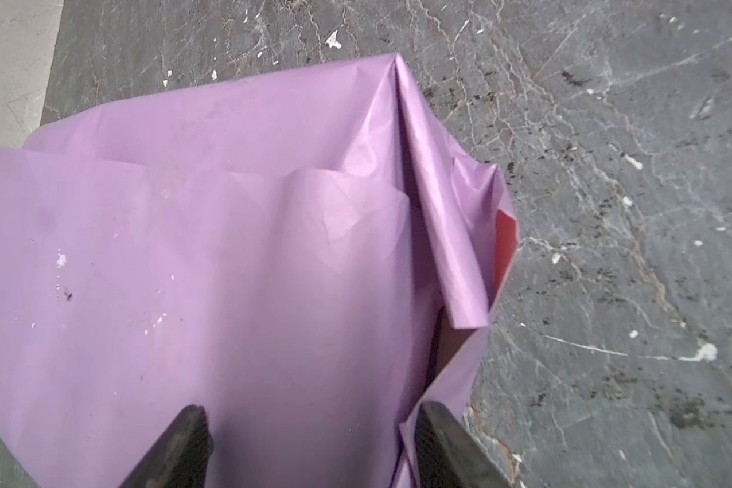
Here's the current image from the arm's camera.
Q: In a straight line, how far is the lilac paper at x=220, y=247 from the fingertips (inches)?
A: 2.0 in
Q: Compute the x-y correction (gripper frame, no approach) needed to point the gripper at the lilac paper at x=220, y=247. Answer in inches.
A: left 0.9 in; up 1.3 in
